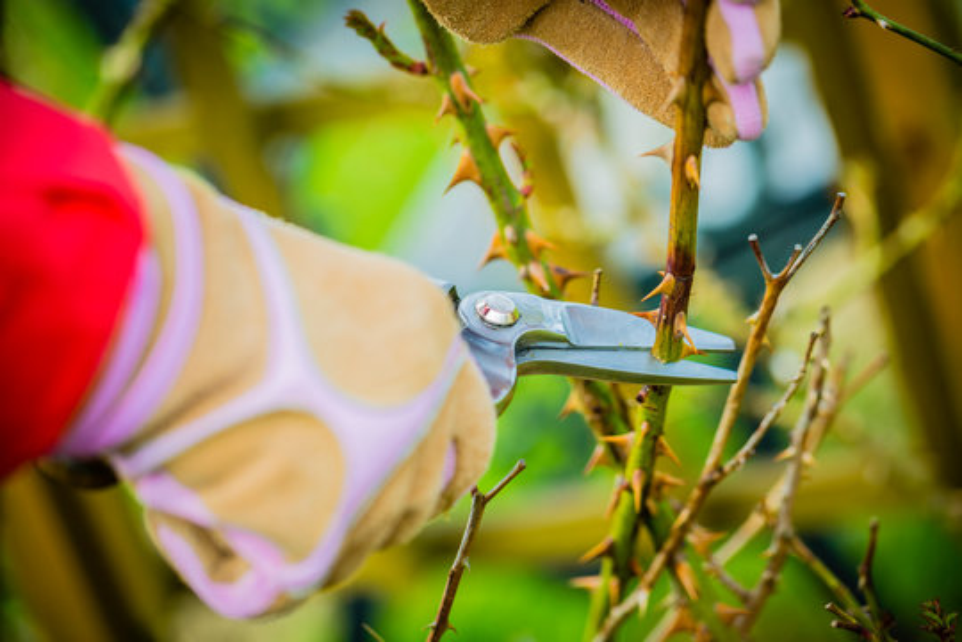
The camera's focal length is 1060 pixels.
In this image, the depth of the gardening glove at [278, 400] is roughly 23 cm.
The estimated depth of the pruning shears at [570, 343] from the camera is 30 cm.
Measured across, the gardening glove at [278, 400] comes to 10 cm.
